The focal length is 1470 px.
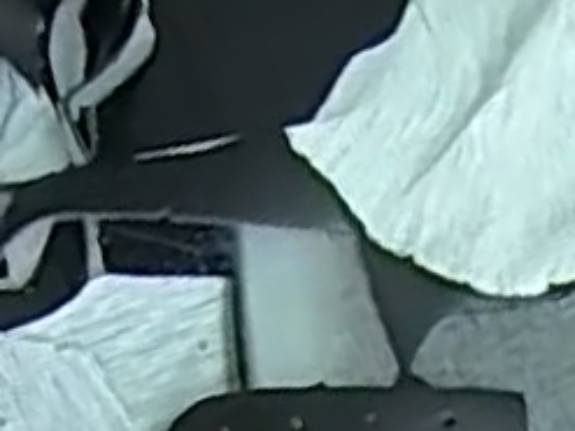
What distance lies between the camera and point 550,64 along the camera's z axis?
0.446 m

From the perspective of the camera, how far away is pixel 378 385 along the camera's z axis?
405 millimetres

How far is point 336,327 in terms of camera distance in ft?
1.353

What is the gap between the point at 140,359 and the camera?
0.426 metres

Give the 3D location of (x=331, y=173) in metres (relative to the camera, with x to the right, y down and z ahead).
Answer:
(0.013, -0.012, 0.427)

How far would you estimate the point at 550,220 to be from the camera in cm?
42.7

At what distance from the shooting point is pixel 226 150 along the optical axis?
1.401 feet

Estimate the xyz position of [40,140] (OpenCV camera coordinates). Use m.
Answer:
(-0.076, -0.023, 0.454)

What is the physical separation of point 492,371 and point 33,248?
0.138 meters

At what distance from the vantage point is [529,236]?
16.73 inches

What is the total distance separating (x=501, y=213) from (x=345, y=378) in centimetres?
6.8

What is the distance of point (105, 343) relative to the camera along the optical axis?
423 millimetres

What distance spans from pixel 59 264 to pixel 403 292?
107 millimetres

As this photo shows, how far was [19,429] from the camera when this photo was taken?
0.404 m

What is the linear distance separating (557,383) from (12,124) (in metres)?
0.182

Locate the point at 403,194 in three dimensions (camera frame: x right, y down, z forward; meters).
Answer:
(0.034, -0.006, 0.429)
